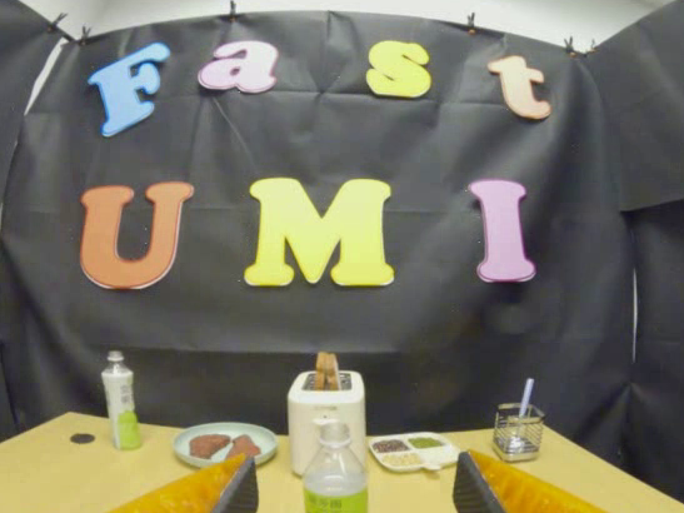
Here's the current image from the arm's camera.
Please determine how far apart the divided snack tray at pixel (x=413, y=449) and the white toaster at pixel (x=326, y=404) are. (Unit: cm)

About 22.3 cm.

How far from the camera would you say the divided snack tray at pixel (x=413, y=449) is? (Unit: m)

The divided snack tray at pixel (x=413, y=449) sits about 0.645 m away.

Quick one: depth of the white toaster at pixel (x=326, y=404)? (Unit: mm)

572 mm, roughly.

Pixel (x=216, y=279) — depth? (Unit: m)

The camera is 0.900 m from pixel (x=216, y=279).

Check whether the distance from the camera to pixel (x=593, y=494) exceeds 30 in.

Nope.

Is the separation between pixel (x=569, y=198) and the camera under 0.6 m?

Nope.

